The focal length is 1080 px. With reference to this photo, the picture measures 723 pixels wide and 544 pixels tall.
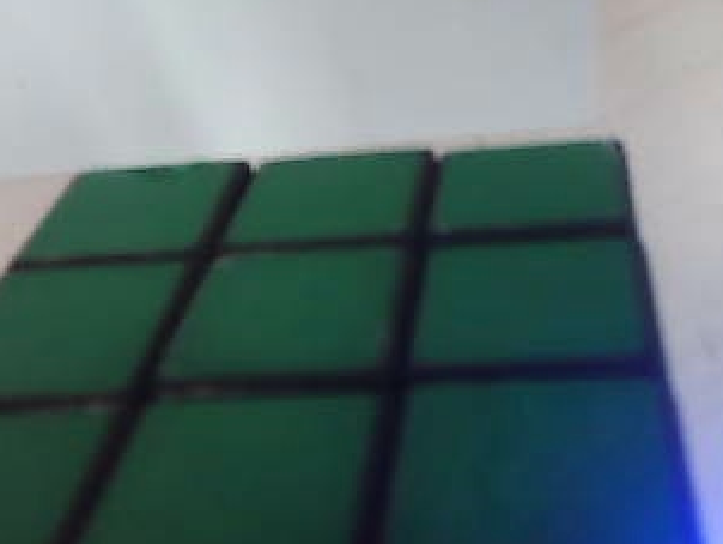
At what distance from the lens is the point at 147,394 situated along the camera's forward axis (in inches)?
3.22

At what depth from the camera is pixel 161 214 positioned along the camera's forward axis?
104 millimetres

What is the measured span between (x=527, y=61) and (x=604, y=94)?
0.02 m

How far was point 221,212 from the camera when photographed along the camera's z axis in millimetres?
103

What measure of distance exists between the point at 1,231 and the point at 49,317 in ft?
0.34

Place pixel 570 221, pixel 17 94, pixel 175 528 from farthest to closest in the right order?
pixel 17 94
pixel 570 221
pixel 175 528

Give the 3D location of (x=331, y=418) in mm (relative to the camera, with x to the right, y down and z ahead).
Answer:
(-2, 10, 75)

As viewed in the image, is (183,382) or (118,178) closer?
(183,382)

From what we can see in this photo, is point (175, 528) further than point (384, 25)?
No

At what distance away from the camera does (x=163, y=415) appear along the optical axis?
0.258 ft

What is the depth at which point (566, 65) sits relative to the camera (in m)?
0.20

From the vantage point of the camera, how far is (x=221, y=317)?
0.09m

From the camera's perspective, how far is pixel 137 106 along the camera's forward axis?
0.618 feet

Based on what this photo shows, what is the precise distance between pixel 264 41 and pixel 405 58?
2.5cm

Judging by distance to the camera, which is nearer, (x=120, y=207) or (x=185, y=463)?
(x=185, y=463)

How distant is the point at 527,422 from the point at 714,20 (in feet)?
0.49

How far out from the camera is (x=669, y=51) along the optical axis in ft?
0.65

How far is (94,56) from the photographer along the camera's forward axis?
18.5 cm

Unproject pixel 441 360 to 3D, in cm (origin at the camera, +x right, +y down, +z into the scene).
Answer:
(0.6, 0.6, 7.8)

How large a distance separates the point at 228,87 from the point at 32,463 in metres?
0.12

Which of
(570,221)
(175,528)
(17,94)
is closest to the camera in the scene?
(175,528)

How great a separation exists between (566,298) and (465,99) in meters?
0.12

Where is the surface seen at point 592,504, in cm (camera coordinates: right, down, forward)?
(1.3, 1.3, 6.4)
